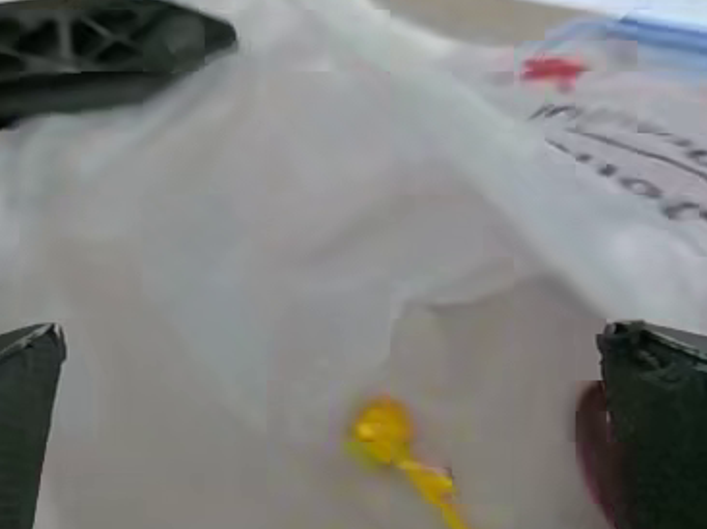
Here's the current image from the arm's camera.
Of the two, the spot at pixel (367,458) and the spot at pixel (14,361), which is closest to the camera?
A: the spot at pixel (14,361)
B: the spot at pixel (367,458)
A

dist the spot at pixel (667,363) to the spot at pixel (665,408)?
0.5 centimetres.

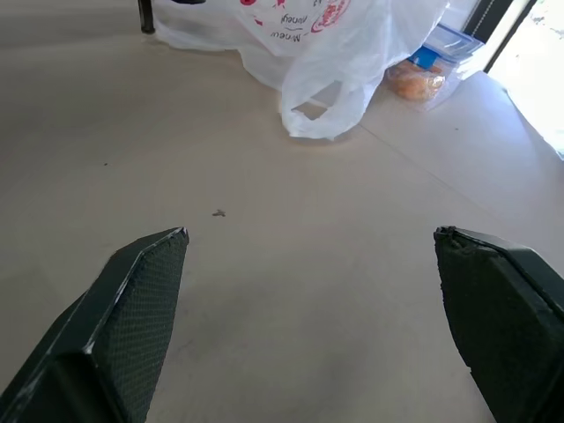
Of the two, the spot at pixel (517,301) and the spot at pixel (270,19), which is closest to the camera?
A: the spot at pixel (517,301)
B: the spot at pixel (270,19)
A

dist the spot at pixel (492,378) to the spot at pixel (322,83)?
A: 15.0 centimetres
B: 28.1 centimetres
B

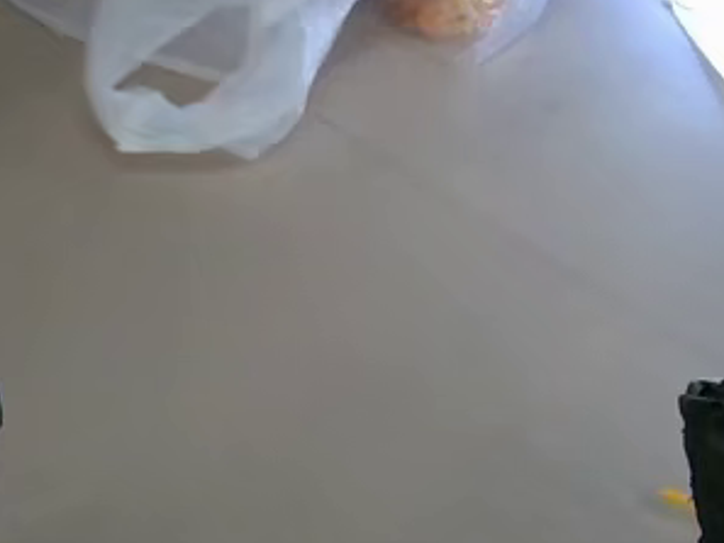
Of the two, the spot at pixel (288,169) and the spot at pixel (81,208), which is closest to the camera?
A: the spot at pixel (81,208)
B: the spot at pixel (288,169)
A

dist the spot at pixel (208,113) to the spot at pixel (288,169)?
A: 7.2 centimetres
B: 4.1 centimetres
B

